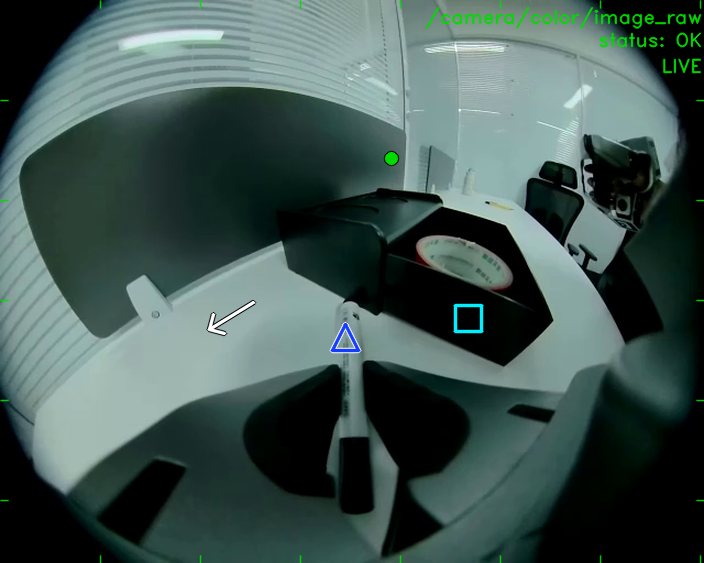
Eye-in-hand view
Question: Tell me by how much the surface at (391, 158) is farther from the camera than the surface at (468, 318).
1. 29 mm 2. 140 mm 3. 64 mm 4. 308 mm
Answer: 4

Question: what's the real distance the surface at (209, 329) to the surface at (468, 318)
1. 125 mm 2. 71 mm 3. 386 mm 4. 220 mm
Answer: 4

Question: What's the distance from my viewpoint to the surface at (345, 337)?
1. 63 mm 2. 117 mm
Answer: 2

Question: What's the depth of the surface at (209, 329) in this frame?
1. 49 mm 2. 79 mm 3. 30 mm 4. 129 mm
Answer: 4

